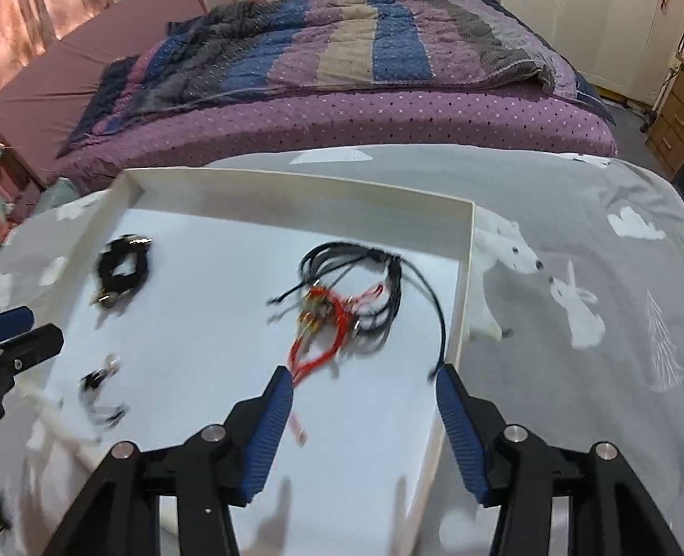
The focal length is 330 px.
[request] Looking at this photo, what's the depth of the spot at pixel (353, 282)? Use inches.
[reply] Depth: 8.4 in.
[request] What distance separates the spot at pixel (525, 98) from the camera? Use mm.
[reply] I'd say 715 mm.
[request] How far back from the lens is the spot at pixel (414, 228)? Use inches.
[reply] The depth is 8.4 in.
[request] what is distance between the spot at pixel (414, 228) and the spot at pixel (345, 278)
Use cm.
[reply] Looks like 5.7 cm.
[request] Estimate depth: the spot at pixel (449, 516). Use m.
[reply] Around 0.137 m.
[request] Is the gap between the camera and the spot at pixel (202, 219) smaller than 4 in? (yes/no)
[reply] no
